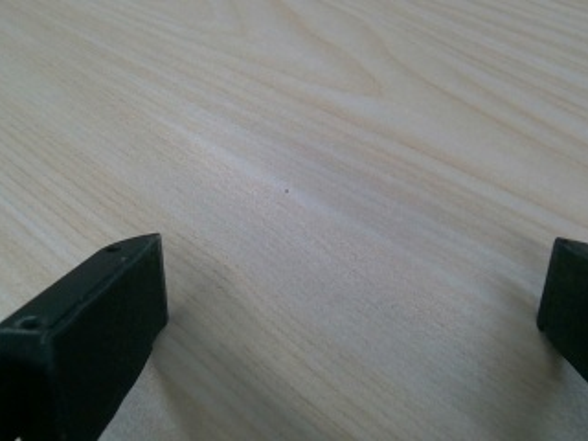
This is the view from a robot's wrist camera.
<question>I'd like the distance from the camera to the spot at 177,197. Measure in cm. Tell me briefly.</question>
<answer>Approximately 11.5 cm.</answer>
<question>I'd like the distance from the camera to the spot at 74,171. Measure in cm. Tell me briefly.</question>
<answer>Approximately 12.0 cm.</answer>
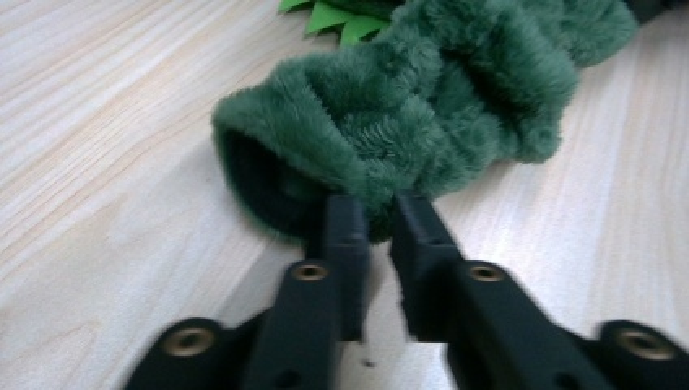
<question>I'd like the distance from the camera to the spot at 176,38. Measure in cm. Tell me briefly.</question>
<answer>Approximately 14.9 cm.</answer>
<question>I'd like the distance from the camera to the spot at 527,281. Measure in cm. Tell me briefly.</question>
<answer>Approximately 12.3 cm.</answer>
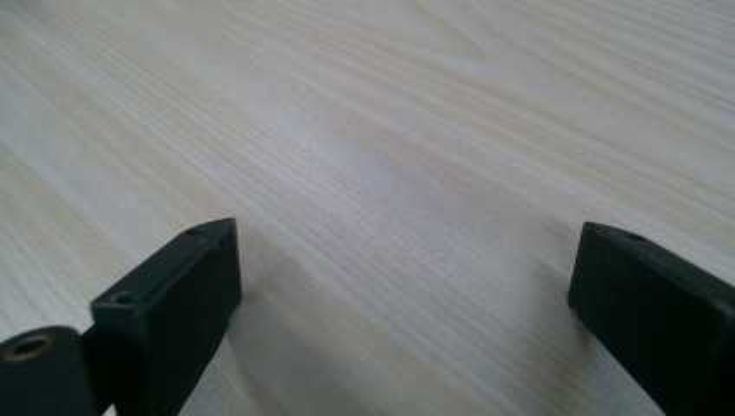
<question>I'd like the distance from the camera to the spot at 91,52. Measure in cm. Tell me briefly.</question>
<answer>Approximately 14.4 cm.</answer>
<question>I'd like the distance from the camera to the spot at 664,219. Measure in cm. Tell me briefly.</question>
<answer>Approximately 11.1 cm.</answer>
